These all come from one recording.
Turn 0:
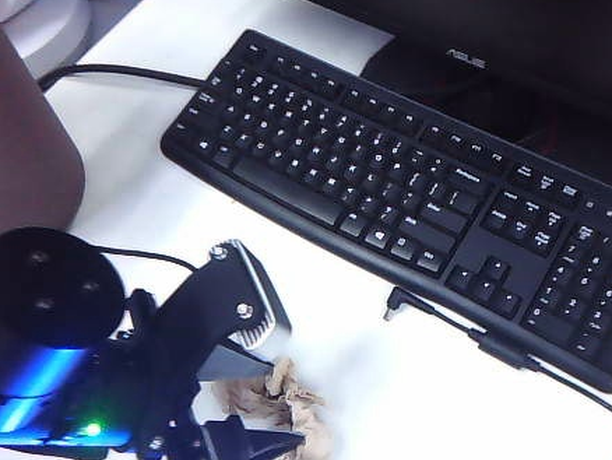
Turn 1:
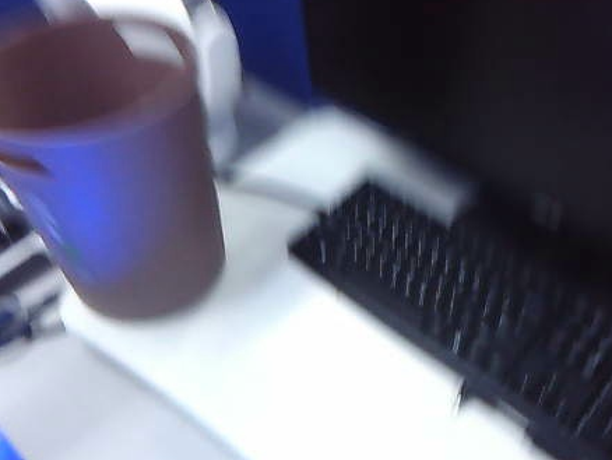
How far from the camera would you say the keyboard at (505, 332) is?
That's 0.628 m.
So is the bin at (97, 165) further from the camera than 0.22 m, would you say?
Yes
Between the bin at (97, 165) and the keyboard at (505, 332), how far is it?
Estimated: 0.411 m.
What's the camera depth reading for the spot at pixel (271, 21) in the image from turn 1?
0.982 m.
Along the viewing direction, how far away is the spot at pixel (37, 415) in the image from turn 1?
Around 0.659 m.
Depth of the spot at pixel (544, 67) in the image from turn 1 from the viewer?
That's 0.501 m.
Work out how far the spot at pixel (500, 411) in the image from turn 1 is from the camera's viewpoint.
Roughly 0.592 m from the viewpoint.
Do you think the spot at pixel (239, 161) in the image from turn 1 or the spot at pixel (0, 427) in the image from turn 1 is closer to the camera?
The spot at pixel (0, 427) in the image from turn 1 is closer to the camera.
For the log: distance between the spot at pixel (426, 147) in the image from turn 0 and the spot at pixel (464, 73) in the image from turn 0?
Roughly 0.083 m in a straight line.
